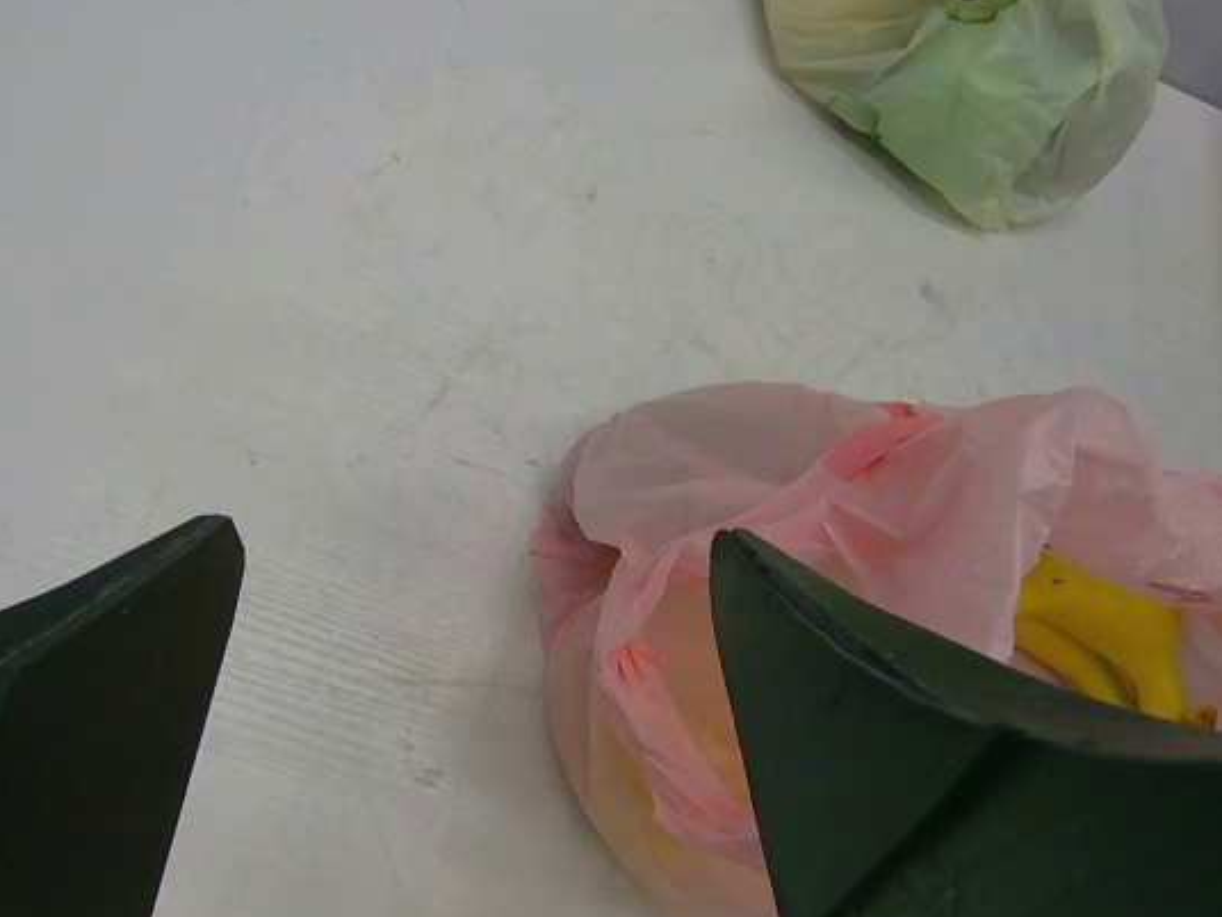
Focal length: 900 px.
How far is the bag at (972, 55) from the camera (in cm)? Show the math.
Real size ≈ 18.9 cm
Opposite edges: (776, 55), (1163, 55)
Size in pixels = 1163 - 776 = 387 px
Distance = focal length * real size / size in pixels = 900 * 18.9 / 387 = 44.0 cm
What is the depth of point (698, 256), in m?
0.439
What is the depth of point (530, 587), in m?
0.355
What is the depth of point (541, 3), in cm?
47.4
